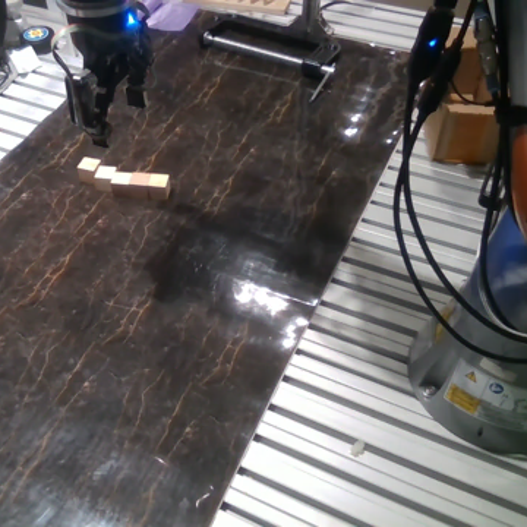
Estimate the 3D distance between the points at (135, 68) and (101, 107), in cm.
7.1
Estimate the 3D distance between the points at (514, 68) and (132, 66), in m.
0.44
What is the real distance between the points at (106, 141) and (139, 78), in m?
0.10
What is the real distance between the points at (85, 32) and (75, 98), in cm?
7.0
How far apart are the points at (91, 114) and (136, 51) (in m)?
0.14
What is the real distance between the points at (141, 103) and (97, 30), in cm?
16.0
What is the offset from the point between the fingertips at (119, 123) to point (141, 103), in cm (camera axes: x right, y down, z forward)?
2.5, -3.0, 1.9
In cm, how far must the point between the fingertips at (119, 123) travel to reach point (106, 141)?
4.7
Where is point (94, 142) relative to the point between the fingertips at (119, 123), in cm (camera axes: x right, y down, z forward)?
-2.4, 3.1, -3.9
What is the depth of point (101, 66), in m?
0.74
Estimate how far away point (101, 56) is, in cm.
73.3
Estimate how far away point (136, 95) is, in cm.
84.8
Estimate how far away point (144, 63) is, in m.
0.83
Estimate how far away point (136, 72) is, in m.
0.80
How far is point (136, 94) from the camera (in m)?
0.85
